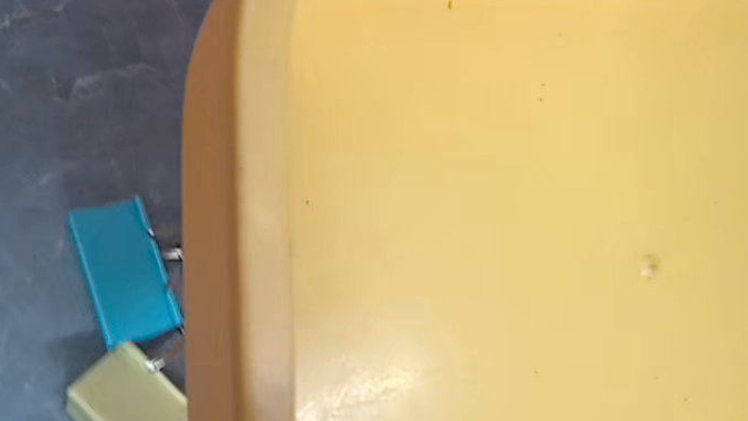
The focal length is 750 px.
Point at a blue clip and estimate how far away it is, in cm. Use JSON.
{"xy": [115, 238], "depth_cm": 28.9}
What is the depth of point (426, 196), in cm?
15.6
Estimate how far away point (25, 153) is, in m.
0.31
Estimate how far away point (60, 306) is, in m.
0.29
